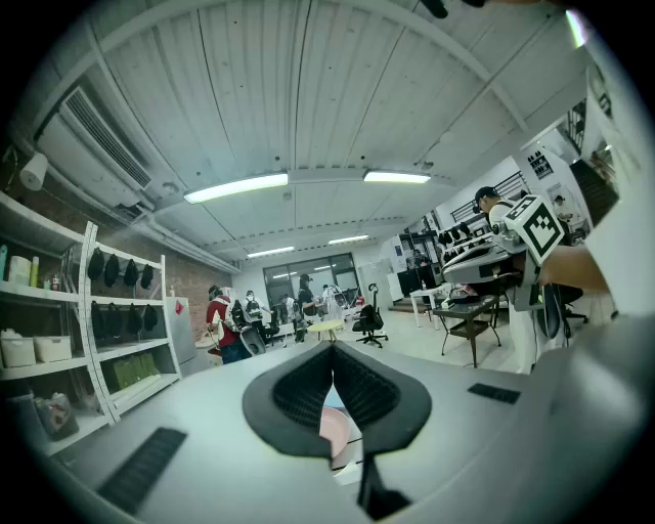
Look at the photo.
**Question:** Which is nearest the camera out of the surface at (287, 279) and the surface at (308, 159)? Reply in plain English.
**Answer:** The surface at (308, 159) is in front.

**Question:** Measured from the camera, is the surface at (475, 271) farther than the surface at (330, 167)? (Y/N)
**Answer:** N

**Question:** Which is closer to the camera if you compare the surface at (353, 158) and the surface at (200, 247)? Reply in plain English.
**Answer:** the surface at (353, 158)

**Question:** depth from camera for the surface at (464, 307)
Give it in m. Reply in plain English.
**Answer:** 1.42 m.

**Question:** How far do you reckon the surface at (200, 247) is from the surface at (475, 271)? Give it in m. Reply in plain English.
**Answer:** I get 4.75 m.

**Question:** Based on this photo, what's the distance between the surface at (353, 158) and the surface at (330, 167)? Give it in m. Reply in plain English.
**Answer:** My estimate is 0.37 m.

